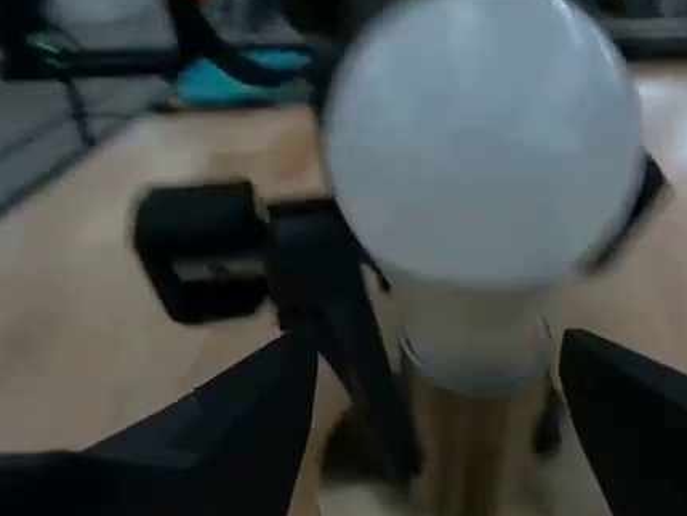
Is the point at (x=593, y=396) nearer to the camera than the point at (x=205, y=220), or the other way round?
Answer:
The point at (x=593, y=396).
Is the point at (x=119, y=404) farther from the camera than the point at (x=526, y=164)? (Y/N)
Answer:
Y.
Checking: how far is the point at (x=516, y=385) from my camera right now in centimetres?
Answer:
About 13 centimeters.
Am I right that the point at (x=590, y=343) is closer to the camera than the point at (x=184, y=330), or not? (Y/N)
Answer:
Y.
